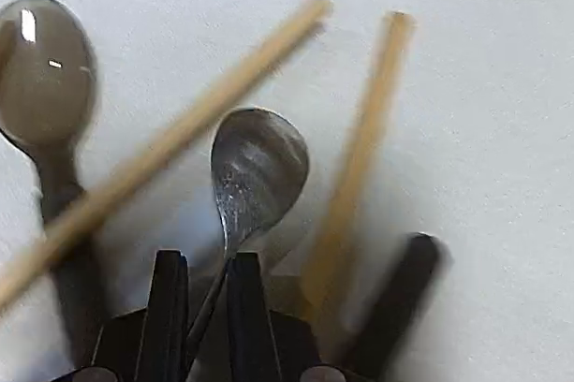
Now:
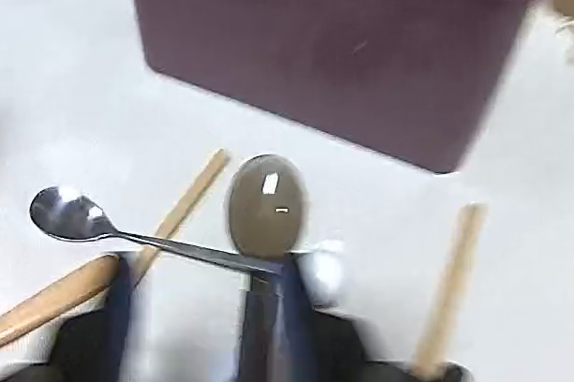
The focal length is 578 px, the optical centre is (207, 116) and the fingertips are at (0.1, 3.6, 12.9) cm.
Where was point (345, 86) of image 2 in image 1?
out of view
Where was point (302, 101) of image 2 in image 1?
out of view
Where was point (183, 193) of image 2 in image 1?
out of view
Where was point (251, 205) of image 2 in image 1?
[18, 72]
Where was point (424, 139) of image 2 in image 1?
out of view
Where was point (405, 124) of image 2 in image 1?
out of view
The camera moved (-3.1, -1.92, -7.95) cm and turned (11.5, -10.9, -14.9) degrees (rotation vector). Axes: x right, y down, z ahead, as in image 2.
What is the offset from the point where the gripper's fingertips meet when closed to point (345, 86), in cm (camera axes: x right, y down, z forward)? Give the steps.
Match in image 1: out of view, so can't triangulate
Estimated depth ≈ 24.8 cm
Right of the camera = (x − centre x) × depth ÷ focal length = (345 − 207) × 24.8 ÷ 578 = 5.9 cm
Down from the camera = (y − centre y) × depth ÷ focal length = (86 − 116) × 24.8 ÷ 578 = -1.3 cm
Offset = (right, down, depth) − fingertips = (5.9, -1.3, 24.8) − (0.1, 3.6, 12.9) = (5.8, -4.9, 11.9) cm
Is that point where the fingertips would close? no
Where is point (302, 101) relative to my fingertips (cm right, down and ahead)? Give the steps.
Match in image 1: out of view, so can't triangulate
Estimated depth ≈ 26.7 cm
Right of the camera = (x − centre x) × depth ÷ focal length = (302 − 207) × 26.7 ÷ 578 = 4.4 cm
Down from the camera = (y − centre y) × depth ÷ focal length = (101 − 116) × 26.7 ÷ 578 = -0.7 cm
Offset = (right, down, depth) − fingertips = (4.4, -0.7, 26.7) − (0.1, 3.6, 12.9) = (4.3, -4.3, 13.8) cm
Is that point where the fingertips would close? no
